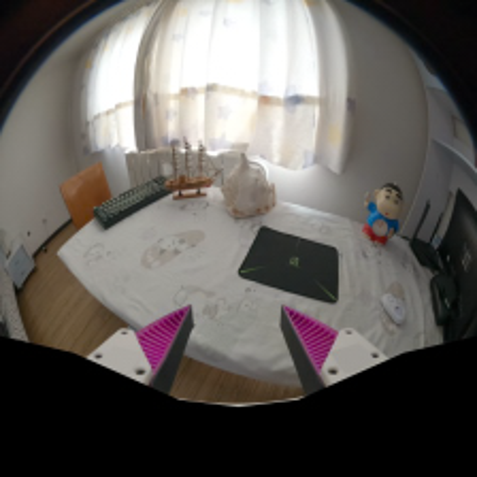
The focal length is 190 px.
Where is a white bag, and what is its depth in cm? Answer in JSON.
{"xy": [248, 188], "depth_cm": 56.8}
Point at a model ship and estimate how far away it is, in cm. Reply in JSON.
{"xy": [192, 171], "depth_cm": 65.1}
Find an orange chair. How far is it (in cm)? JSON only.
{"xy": [86, 196], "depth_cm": 78.5}
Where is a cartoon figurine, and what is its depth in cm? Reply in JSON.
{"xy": [384, 216], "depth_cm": 47.6}
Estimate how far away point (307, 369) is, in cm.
7.5
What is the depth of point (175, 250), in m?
0.480
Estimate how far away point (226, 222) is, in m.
0.591
